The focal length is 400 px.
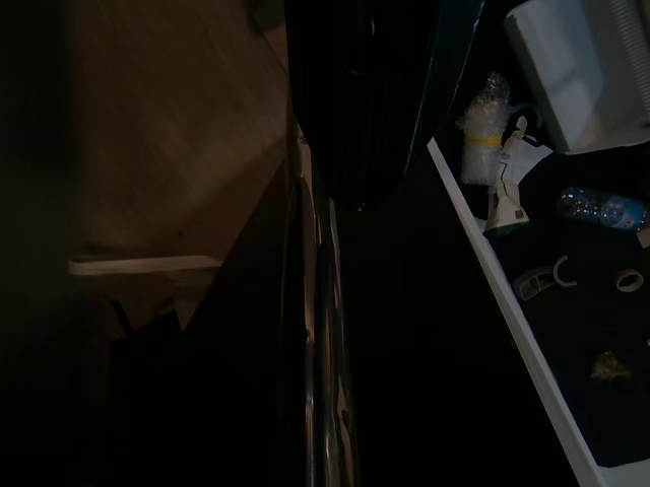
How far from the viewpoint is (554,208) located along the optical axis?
0.71 m

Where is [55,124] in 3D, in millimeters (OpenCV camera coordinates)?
(-526, -238, 787)

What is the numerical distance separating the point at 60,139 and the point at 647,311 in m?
1.21

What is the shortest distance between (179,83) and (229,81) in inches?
3.62

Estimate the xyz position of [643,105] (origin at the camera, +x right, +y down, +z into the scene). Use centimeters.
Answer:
(44.1, -19.3, 55.1)

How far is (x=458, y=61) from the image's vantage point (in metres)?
0.07

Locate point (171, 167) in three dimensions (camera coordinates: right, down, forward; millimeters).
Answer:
(-294, -150, 777)

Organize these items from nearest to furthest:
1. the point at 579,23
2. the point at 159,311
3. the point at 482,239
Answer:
the point at 579,23 < the point at 482,239 < the point at 159,311

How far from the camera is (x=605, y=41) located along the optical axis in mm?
550

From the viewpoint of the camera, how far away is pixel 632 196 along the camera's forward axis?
0.66 metres

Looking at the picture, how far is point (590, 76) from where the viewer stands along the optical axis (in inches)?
23.03

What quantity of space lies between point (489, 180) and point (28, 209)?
907mm

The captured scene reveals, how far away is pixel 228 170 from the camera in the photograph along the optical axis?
75.9cm

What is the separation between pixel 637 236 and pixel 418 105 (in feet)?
2.79

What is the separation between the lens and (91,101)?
0.76 m

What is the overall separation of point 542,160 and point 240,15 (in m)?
0.55

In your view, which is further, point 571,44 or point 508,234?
point 508,234

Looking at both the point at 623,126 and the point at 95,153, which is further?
the point at 95,153

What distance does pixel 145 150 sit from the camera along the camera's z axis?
0.77 meters

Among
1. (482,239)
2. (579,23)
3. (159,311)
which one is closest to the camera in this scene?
(579,23)

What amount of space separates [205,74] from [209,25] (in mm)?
74

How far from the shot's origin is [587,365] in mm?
847
